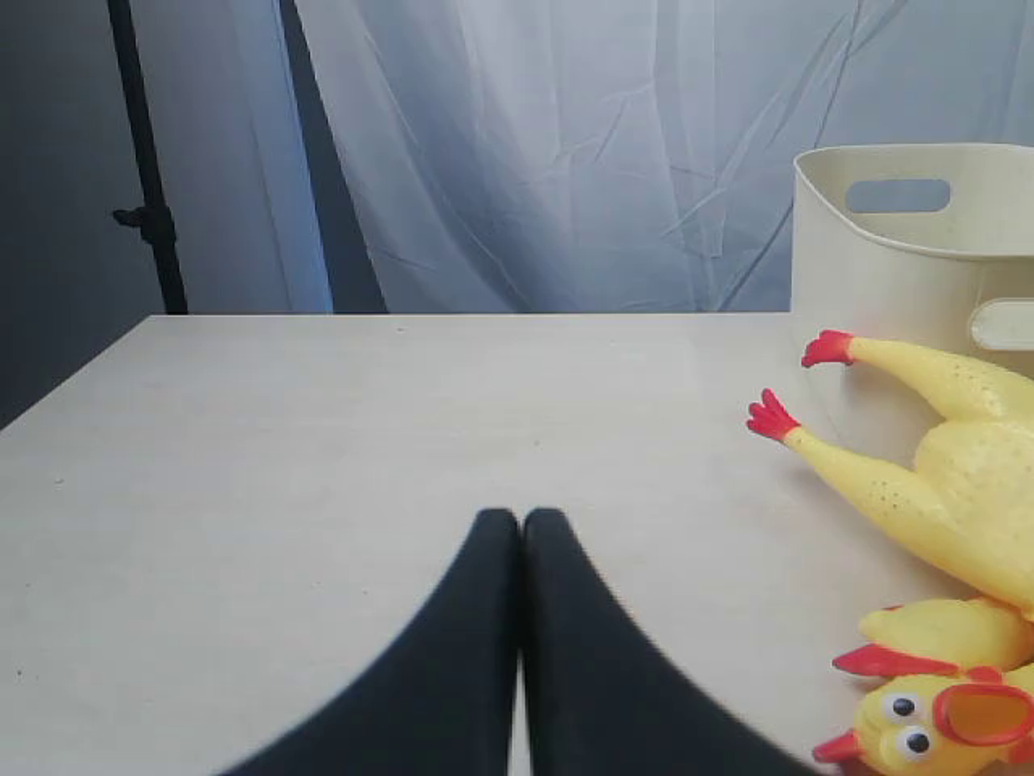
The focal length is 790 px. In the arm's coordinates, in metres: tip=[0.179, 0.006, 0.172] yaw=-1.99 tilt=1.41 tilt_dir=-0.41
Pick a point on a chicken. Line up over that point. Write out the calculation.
Chicken: at (954, 476)
Where the gripper would land: below the image
Gap right in the image ≈ 0.177 m
Gap up in the image ≈ 0.178 m
Image right, in the arm's axes = (cos(yaw), sin(yaw)) = (cos(-1.99), sin(-1.99)) = (-0.407, -0.913)
Image up, in the arm's axes = (-sin(yaw), cos(yaw)) = (0.913, -0.407)
Move = gap right × image right + gap up × image up = 0.177 × (-0.407, -0.913) + 0.178 × (0.913, -0.407) = (0.090, -0.234) m
Target = tip + move = (0.179, 0.006) + (0.090, -0.234) = (0.269, -0.228) m
Distance to move = √(0.090² + (-0.234)²) = 0.251 m
Lined up before moving (within 0.02 m)? 0.251 ≥ 0.02, so no
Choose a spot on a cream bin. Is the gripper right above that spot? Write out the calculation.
Cream bin: at (857, 267)
Where the gripper would land: below the image
Gap right in the image ≈ 0.180 m
Gap up in the image ≈ 0.312 m
Image right, in the arm's axes = (cos(yaw), sin(yaw)) = (cos(-1.99), sin(-1.99)) = (-0.407, -0.913)
Image up, in the arm's axes = (-sin(yaw), cos(yaw)) = (0.913, -0.407)
Move = gap right × image right + gap up × image up = 0.180 × (-0.407, -0.913) + 0.312 × (0.913, -0.407) = (0.212, -0.291) m
Target = tip + move = (0.179, 0.006) + (0.212, -0.291) = (0.391, -0.285) m
Distance to move = √(0.212² + (-0.291)²) = 0.360 m
Lined up (within 0.02 m)? 0.360 ≥ 0.02, so no
